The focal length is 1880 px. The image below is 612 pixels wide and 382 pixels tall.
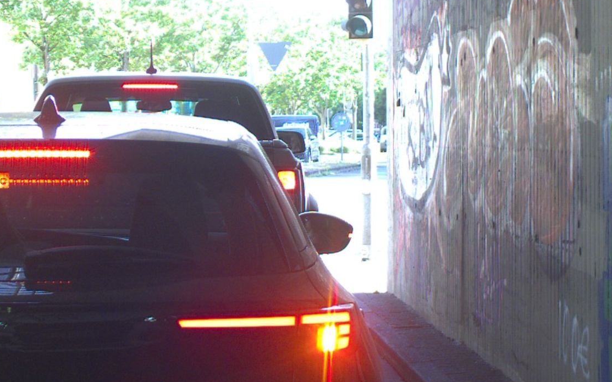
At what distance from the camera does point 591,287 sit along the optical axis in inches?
342

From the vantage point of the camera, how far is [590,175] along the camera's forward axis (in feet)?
28.8

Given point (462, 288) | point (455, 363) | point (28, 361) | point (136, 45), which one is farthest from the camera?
point (136, 45)

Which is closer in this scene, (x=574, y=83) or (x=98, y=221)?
(x=98, y=221)

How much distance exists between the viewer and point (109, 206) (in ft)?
15.2

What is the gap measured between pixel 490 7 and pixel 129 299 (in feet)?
24.2

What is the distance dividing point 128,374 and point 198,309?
0.24 m

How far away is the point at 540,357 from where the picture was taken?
9.99 m

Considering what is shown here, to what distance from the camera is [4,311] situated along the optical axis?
172 inches

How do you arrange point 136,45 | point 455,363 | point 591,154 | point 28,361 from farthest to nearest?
point 136,45 → point 455,363 → point 591,154 → point 28,361

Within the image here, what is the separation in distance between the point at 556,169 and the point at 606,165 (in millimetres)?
1151

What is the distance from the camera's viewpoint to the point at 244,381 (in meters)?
4.33

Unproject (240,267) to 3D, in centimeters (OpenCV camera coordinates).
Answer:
(-16, 18, 454)

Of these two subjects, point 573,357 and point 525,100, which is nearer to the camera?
point 573,357

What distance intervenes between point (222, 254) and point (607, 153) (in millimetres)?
4042

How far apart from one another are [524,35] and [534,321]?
1542mm

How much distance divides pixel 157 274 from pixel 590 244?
469cm

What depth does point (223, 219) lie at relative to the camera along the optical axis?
15.4ft

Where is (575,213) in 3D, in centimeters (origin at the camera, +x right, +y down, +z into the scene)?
(128, 11, 906)

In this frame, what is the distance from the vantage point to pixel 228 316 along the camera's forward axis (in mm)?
4407

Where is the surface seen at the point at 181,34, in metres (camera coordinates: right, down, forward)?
(-5.14, -6.46, 77.85)

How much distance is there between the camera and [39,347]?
4296 millimetres
